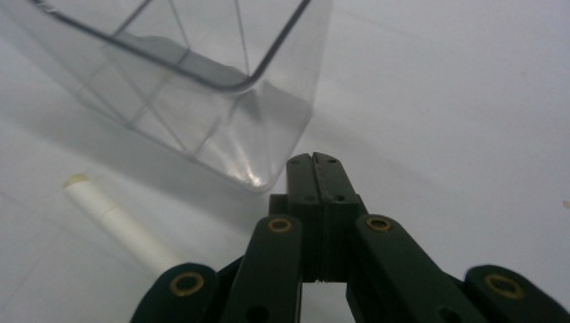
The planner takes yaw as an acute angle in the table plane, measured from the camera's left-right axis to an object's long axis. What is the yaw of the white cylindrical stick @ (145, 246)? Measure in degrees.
36°
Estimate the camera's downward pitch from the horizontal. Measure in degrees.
68°
